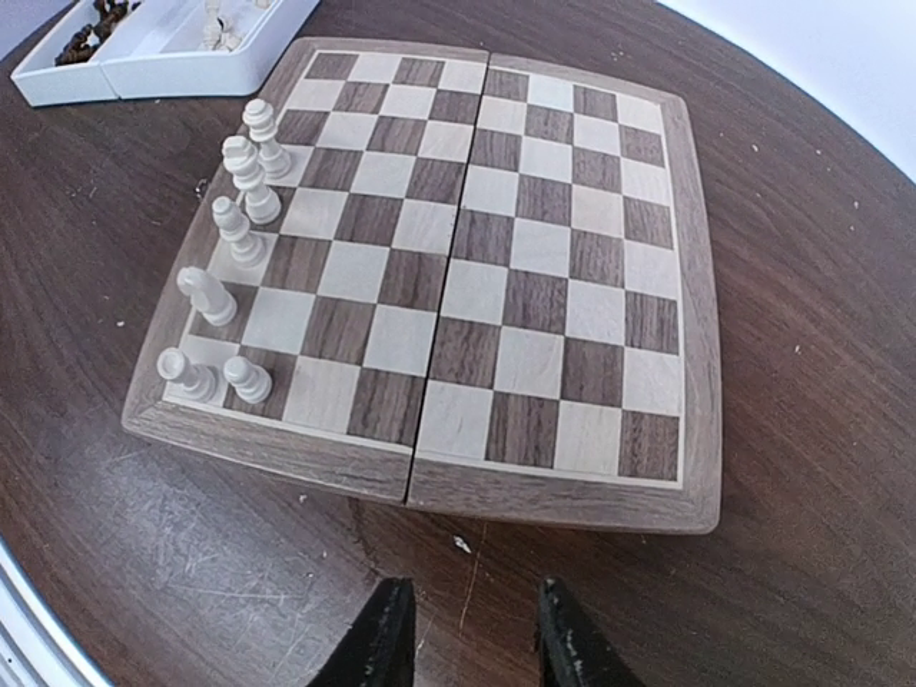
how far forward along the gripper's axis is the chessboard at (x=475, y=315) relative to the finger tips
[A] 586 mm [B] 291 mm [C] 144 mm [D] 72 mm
C
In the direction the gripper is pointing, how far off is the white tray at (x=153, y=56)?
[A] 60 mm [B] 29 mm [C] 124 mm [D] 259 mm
D
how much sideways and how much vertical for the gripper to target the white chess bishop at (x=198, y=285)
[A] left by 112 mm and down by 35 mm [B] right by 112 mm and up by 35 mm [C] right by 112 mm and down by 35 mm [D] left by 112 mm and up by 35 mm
D
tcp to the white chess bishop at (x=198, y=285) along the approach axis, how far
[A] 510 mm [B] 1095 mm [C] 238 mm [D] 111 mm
D
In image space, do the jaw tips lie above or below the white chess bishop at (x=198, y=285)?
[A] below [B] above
A
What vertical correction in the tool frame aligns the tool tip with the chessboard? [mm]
Up by 8 mm.
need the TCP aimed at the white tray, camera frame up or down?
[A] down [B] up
B
